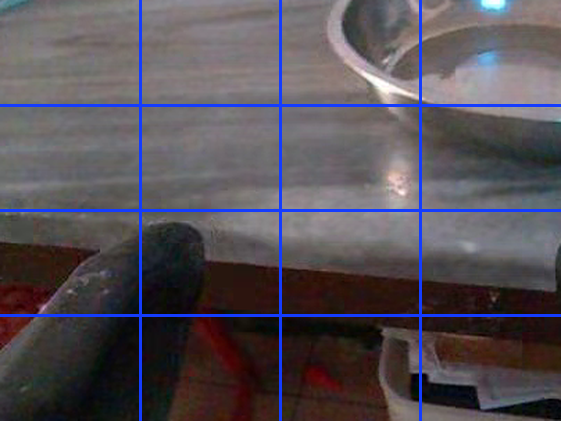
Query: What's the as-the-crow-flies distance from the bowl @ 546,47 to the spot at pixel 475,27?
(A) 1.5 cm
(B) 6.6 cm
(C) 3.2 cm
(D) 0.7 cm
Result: (C) 3.2 cm
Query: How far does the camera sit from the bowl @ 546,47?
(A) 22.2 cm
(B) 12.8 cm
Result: (A) 22.2 cm
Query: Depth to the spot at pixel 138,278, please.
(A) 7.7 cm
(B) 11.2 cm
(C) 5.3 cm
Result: (A) 7.7 cm
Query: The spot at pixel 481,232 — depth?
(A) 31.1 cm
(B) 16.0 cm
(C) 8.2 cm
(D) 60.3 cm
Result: (B) 16.0 cm
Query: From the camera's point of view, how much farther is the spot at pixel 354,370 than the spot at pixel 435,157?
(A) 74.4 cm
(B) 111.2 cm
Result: (A) 74.4 cm
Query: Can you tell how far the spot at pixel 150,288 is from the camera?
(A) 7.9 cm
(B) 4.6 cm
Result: (A) 7.9 cm
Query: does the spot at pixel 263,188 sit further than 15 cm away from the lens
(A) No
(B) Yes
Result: (B) Yes
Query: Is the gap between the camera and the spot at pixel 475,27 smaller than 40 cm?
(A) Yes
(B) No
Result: (A) Yes
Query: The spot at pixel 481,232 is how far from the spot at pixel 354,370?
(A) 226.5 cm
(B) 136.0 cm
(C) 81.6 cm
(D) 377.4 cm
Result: (C) 81.6 cm
